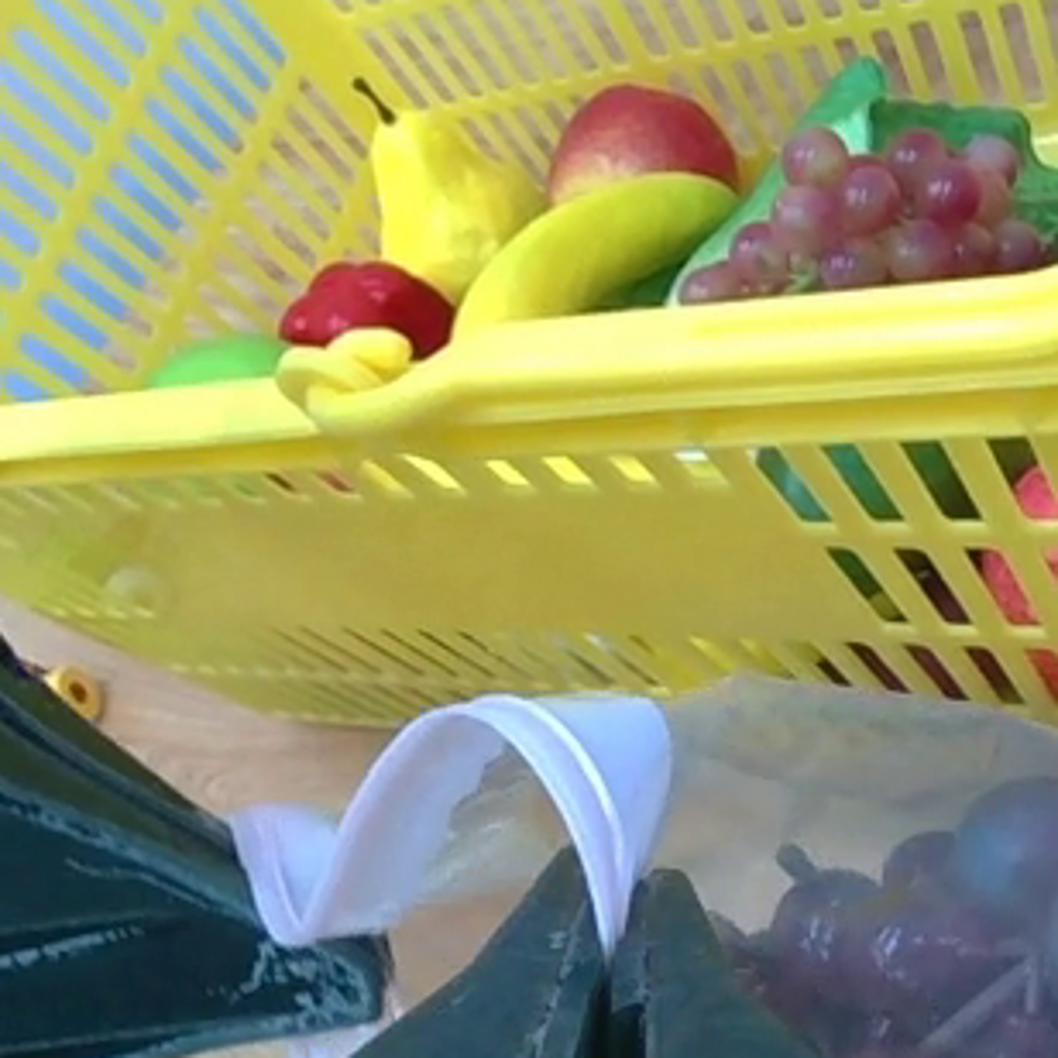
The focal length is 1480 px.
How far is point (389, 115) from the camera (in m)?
0.59
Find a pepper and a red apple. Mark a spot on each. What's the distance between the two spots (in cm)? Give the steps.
Pepper: pixel (365, 297), depth ~ 55.3 cm
Red apple: pixel (637, 132), depth ~ 53.8 cm
Difference across the image ~ 11.7 cm
Depth difference = 55.3 - 53.8 = 1.5 cm
Total distance = sqrt(difference across the image**2 + depth difference**2) = sqrt(11.7**2 + 1.5**2) = 11.8 cm
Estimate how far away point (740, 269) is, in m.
0.41
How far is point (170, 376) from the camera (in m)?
0.55
